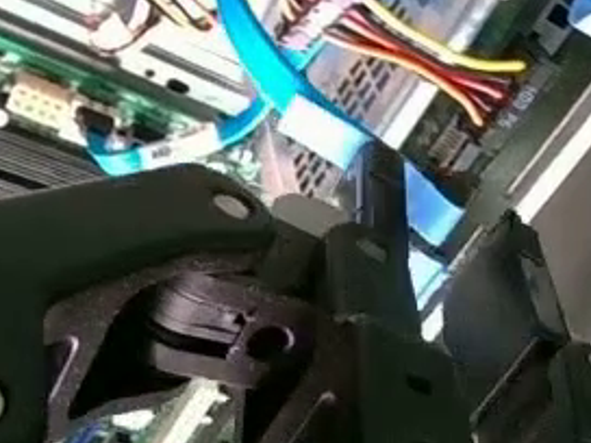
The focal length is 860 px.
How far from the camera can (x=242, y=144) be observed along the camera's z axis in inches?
13.66

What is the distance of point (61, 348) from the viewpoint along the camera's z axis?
0.088 meters

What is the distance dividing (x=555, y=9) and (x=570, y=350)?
92mm

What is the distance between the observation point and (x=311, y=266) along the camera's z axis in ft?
0.378

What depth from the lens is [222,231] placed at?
0.343ft

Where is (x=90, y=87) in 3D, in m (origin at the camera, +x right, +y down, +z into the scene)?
(-0.074, -0.048, 0.328)

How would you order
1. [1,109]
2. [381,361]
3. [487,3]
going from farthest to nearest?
[1,109] → [487,3] → [381,361]

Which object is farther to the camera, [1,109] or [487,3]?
[1,109]

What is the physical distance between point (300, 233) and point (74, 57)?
0.754ft

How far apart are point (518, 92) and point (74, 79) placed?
0.633 ft

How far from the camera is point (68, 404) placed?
9.8 centimetres

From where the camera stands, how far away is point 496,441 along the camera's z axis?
0.117m

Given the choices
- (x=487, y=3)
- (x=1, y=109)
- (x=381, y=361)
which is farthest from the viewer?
(x=1, y=109)

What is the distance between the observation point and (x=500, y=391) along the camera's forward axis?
121 mm

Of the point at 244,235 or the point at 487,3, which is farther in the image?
the point at 487,3

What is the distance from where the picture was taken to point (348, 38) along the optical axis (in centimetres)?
17.5

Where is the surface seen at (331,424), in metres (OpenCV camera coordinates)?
(0.004, 0.022, 0.090)

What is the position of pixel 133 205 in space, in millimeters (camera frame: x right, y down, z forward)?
(-19, -2, 102)

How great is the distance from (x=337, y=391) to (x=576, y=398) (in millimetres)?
37

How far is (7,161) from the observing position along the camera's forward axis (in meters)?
0.334

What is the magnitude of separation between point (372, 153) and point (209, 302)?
0.182 feet
